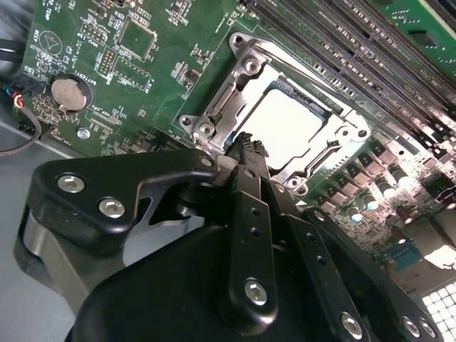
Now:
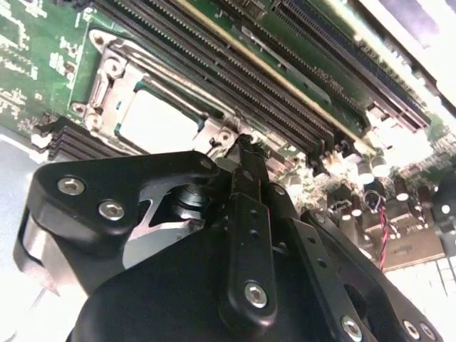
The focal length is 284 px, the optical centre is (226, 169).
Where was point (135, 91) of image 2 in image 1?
[265, 92]
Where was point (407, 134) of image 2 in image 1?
out of view
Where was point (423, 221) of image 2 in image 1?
out of view
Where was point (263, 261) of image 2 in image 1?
on the gripper
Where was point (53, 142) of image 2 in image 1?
hidden
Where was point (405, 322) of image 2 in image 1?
on the gripper
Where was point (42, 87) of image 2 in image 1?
[151, 101]
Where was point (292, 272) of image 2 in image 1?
on the gripper
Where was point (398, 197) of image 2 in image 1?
out of view
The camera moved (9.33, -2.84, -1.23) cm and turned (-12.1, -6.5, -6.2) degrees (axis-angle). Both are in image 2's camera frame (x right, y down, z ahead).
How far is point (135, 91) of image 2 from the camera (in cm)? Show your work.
Match in image 1: (265, 92)
Lens distortion: small
Corrected for the turn = (265, 92) rotated by (12.1, 6.5, 6.2) degrees = (316, 27)
Parallax in x = 316 − 135 = 181 px
Pixels from centre = 316 − 226 = 90 px
Depth = (focal length × move right − pixels from centre × move ahead) ÷ parallax = (284 × 9.33 − 90 × (-1.23)) ÷ 181 = (2649.72 − (-110.7)) ÷ 181 = 2760.42 ÷ 181 = 15.3 cm
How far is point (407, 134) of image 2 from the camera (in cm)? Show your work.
Match in image 1: out of view, so can't triangulate
Depth ≈ 14.4 cm
